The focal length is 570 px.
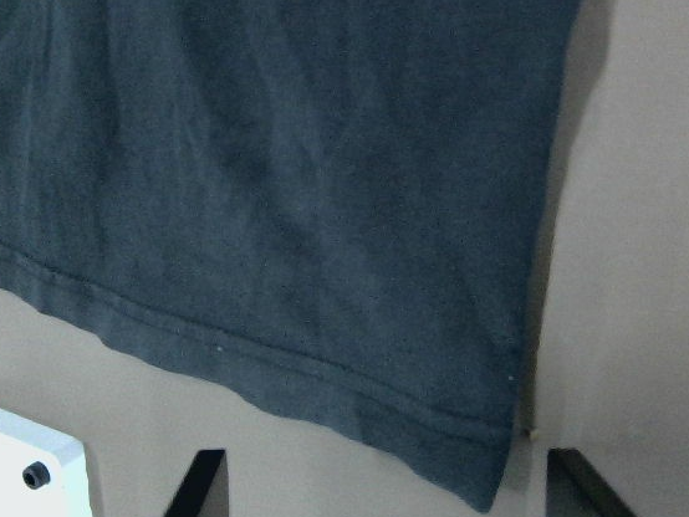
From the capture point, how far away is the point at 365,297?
15.6 centimetres

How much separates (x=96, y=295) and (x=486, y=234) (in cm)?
13.8

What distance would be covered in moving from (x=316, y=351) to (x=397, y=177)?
5.9 cm

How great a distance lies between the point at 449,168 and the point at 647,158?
42mm

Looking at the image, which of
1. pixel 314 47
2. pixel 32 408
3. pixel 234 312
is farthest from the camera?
pixel 32 408

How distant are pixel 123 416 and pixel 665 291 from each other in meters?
0.19

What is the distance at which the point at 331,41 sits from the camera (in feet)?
0.46

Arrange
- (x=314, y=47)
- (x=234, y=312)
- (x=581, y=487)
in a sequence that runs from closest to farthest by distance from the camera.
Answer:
(x=581, y=487) → (x=314, y=47) → (x=234, y=312)

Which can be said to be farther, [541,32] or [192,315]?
[192,315]

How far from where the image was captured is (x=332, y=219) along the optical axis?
6.01 inches

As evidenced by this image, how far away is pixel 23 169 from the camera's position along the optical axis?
0.639 ft

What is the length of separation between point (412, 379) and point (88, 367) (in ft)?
0.43

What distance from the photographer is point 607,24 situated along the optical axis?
0.12m

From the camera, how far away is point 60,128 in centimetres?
18.3

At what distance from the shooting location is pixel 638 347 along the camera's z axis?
134 mm

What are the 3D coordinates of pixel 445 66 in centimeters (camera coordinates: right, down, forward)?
(2.3, -4.4, 13.1)

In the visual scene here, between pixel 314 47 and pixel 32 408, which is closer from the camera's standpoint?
pixel 314 47

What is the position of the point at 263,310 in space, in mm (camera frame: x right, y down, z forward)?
(-24, 16, 173)

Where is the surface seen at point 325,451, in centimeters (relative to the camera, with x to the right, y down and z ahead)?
(-0.6, 6.1, 18.1)

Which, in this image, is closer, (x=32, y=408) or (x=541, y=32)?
(x=541, y=32)

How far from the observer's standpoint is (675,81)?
11.9 centimetres

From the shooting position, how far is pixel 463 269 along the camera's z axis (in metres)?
0.14

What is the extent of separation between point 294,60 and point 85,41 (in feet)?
0.23
